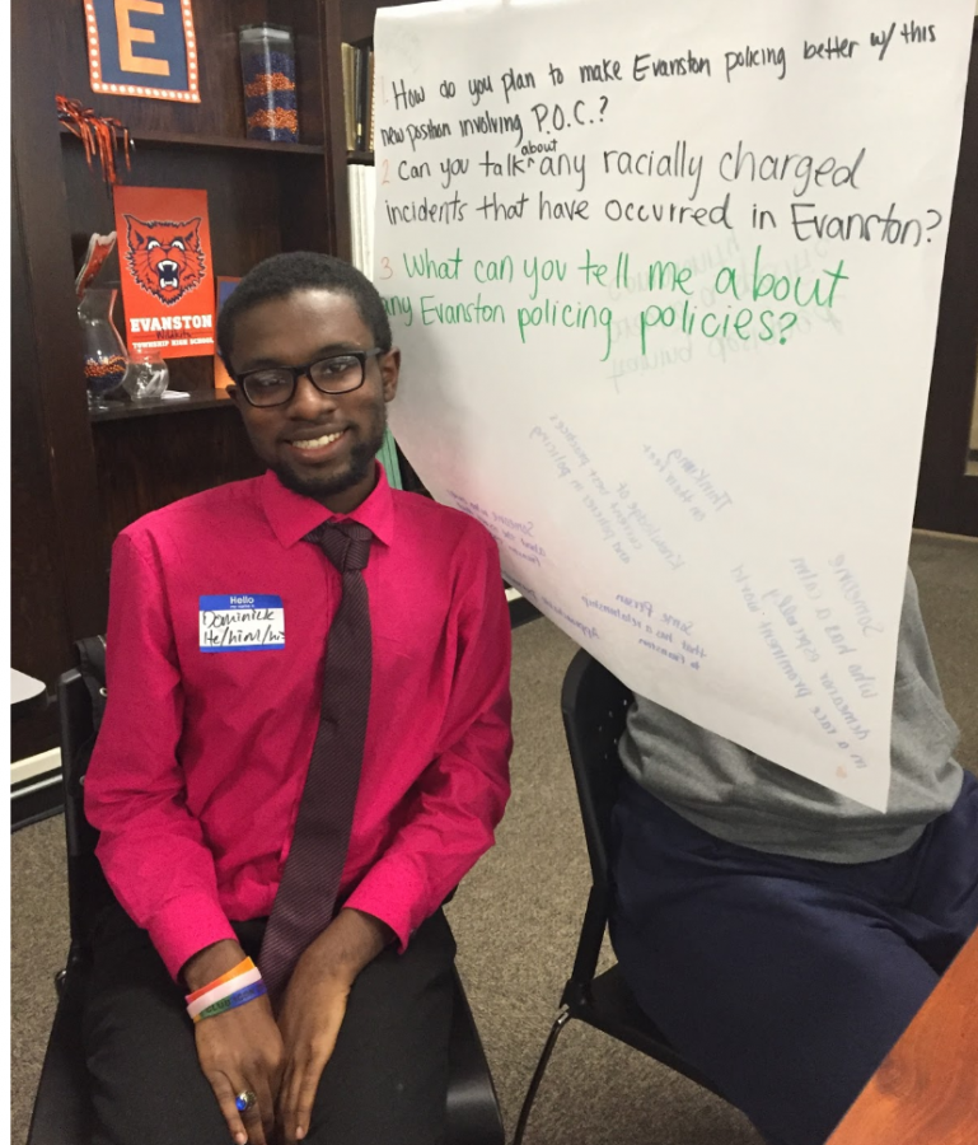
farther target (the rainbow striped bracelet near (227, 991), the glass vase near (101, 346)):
glass vase
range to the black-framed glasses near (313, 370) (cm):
138.5
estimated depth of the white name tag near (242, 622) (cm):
137.9
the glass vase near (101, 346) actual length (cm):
20.4
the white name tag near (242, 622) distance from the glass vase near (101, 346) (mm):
1215
